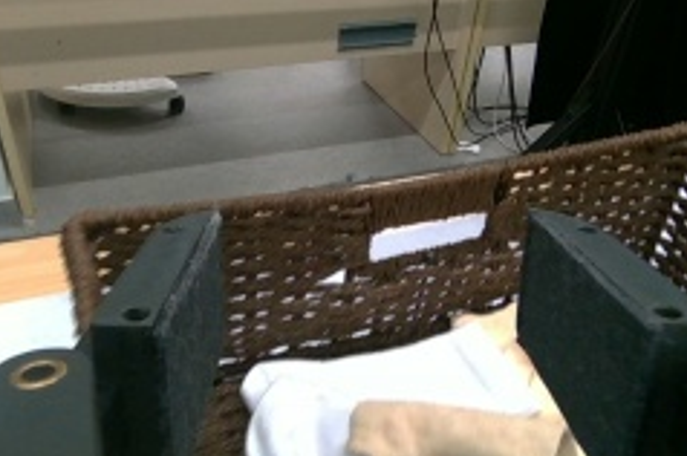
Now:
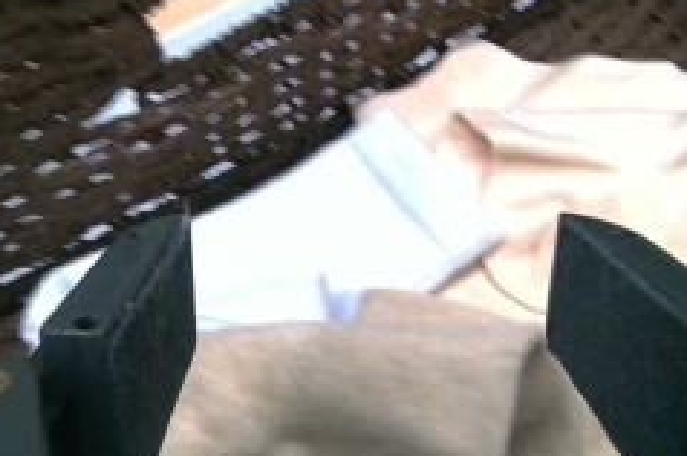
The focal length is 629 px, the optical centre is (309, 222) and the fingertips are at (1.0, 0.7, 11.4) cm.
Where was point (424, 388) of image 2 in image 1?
[512, 439]
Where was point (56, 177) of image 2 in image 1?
[289, 306]
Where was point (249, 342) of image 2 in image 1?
[417, 407]
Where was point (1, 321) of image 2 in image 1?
[219, 385]
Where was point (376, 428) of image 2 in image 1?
out of view
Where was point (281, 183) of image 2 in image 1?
[401, 350]
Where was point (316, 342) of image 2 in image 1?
[454, 412]
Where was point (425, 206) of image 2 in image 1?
[493, 382]
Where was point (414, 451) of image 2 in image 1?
out of view
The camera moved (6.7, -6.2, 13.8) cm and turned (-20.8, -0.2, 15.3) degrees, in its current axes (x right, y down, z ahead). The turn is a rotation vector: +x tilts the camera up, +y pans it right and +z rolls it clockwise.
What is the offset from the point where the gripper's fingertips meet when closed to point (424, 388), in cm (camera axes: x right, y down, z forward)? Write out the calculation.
In image 1: (512, 439)
Lens distortion: small
Without the rotation = (512, 439) rotated by (20.8, 0.2, -15.3) degrees = (525, 147)
Disparity in y = 147 - 388 = -241 px
Pixels from centre = 147 - 222 = -75 px
Depth = (focal length * move down - pixels from centre * move ahead) / disparity = (629 * (-6.2) - (-75) * 13.8) / (-241) = (-3899.8 - (-1035)) / (-241) = -2864.8 / (-241) = 11.9 cm
Right of the camera = (x - centre x) * depth / focal length = (424 - 309) * 11.9 / 629 = 2.2 cm
Down from the camera = (y - centre y) * depth / focal length = (388 - 222) * 11.9 / 629 = 3.1 cm
Offset = (right, down, depth) - fingertips = (2.2, 3.1, 11.9) - (1.0, 0.7, 11.4) = (1.2, 2.4, 0.5) cm
Between the fingers? no
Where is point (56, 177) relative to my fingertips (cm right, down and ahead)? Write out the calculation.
In image 1: (289, 306)
Lens distortion: small
Without the rotation = (289, 306) rotated by (20.8, 0.2, -15.3) degrees = (283, 79)
Disparity in x = 283 - 56 = 227 px
Pixels from centre = 283 - 309 = -26 px
Depth = (focal length * move right - pixels from centre * move ahead) / disparity = (629 * 6.7 - (-26) * 13.8) / 227 = (4214.3 - (-358.8)) / 227 = 4573.1 / 227 = 20.1 cm
Right of the camera = (x - centre x) * depth / focal length = (56 - 309) * 20.1 / 629 = -8.1 cm
Down from the camera = (y - centre y) * depth / focal length = (177 - 222) * 20.1 / 629 = -1.4 cm
Offset = (right, down, depth) - fingertips = (-8.1, -1.4, 20.1) - (1.0, 0.7, 11.4) = (-9.1, -2.1, 8.7) cm
Between the fingers? no
